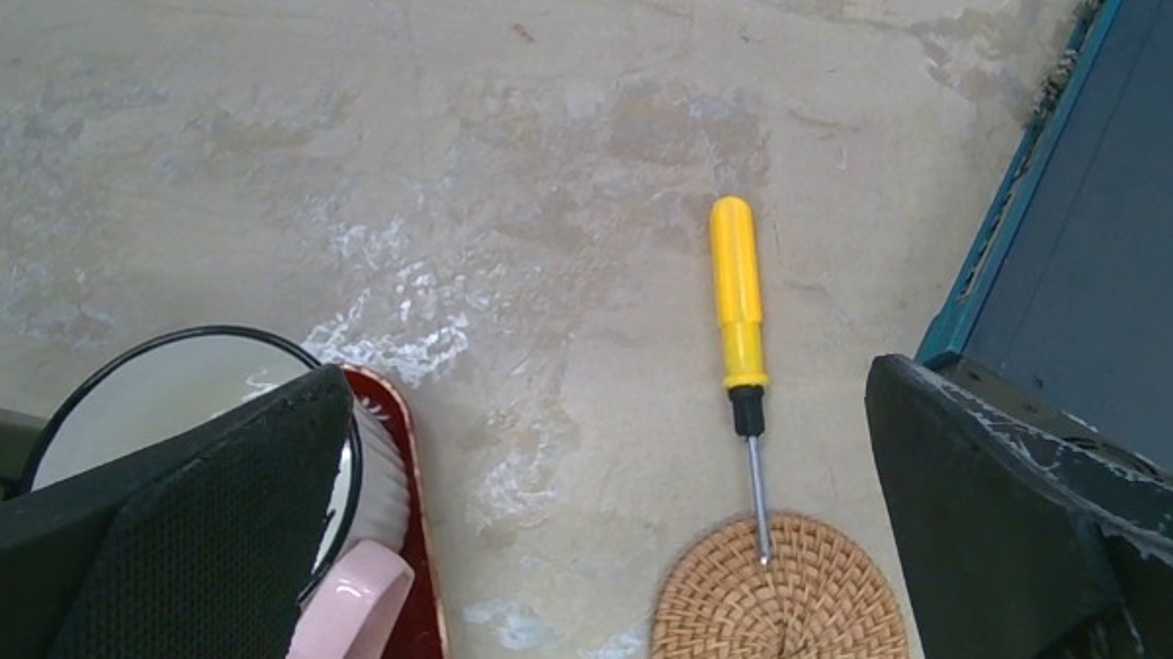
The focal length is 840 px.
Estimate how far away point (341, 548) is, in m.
0.230
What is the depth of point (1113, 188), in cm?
34.0
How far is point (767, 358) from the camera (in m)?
0.351
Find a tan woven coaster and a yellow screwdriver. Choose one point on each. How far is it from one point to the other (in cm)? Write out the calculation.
Tan woven coaster: pixel (786, 626), depth ≈ 31.4 cm
Yellow screwdriver: pixel (728, 219), depth ≈ 35.5 cm
Offset in the image plane ≈ 15.4 cm
Depth offset = 35.5 − 31.4 = 4.1 cm
Distance = √(offset in the image plane² + depth offset²) = √(15.4² + 4.1²) = 15.9 cm
